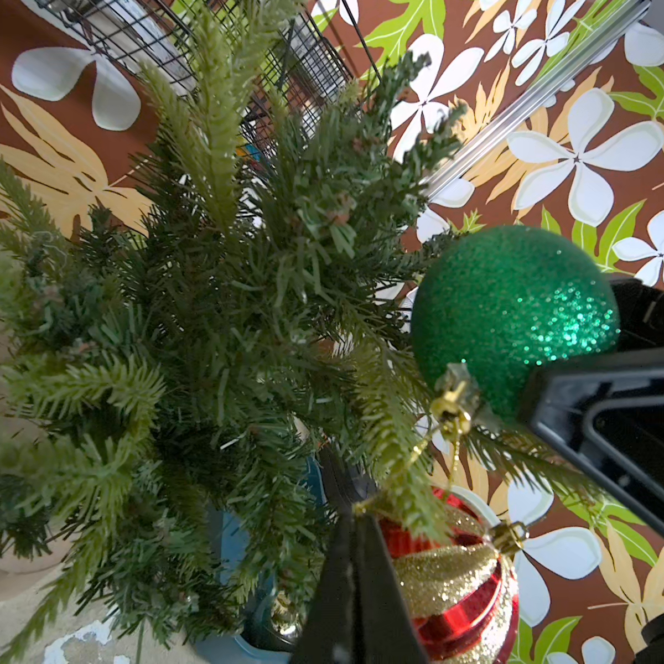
1. Looking at this image, would you say the green bauble @ 513,307 sits within 4 centimetres of the gripper's fingertips in a direct line? Answer yes or no.
no
2. Depth check: is the green bauble @ 513,307 closer to or farther from the camera than the red bauble @ 458,582 is? Answer closer or farther.
closer
3. Looking across the image horizontally, which side of the gripper fingers is the red bauble @ 458,582 on?
right
4. The green bauble @ 513,307 stays where it is. Does the red bauble @ 458,582 need to move up or down in the image to get there?
up
